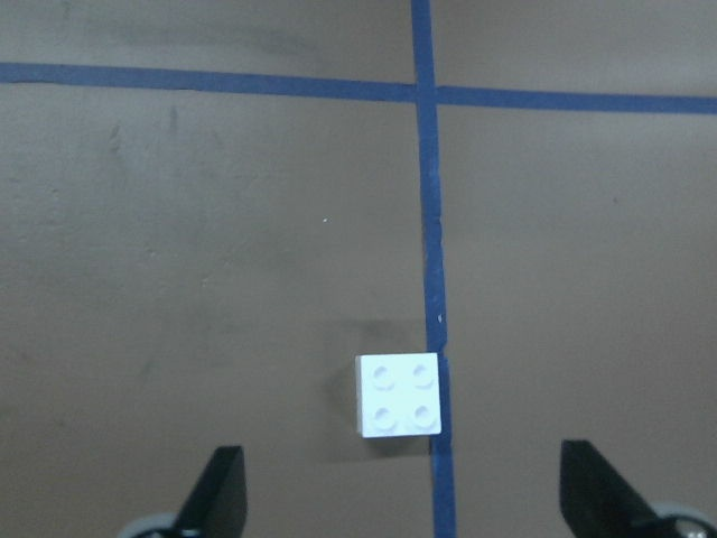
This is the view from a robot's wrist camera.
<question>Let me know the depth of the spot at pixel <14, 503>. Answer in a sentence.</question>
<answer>The distance between the lens and the spot at pixel <14, 503> is 202mm.</answer>
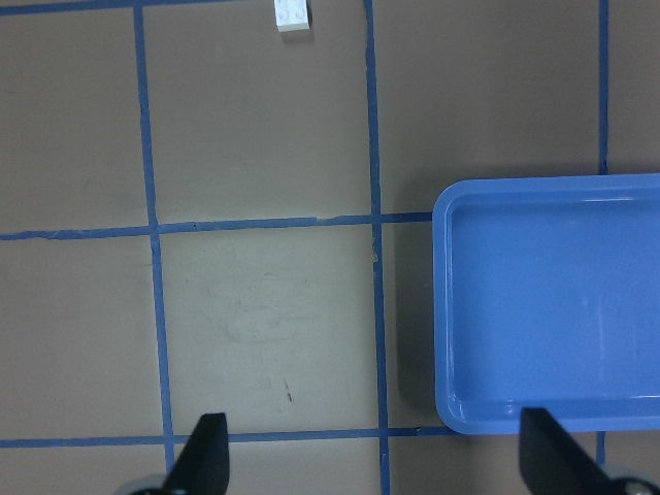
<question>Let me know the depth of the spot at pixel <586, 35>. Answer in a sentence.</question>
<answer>The distance between the lens and the spot at pixel <586, 35> is 492mm.</answer>
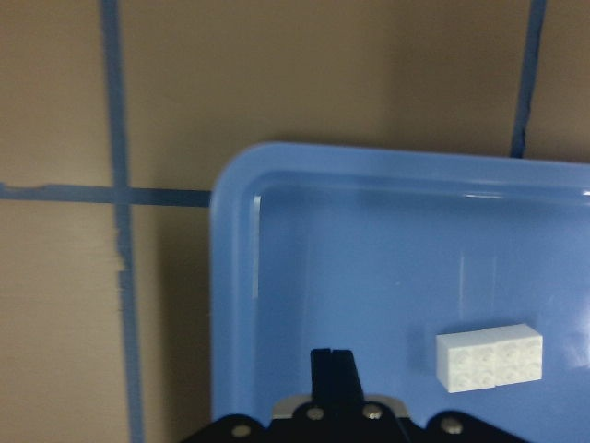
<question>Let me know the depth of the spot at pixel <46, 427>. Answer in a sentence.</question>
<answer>The distance between the lens and the spot at pixel <46, 427> is 277mm.</answer>
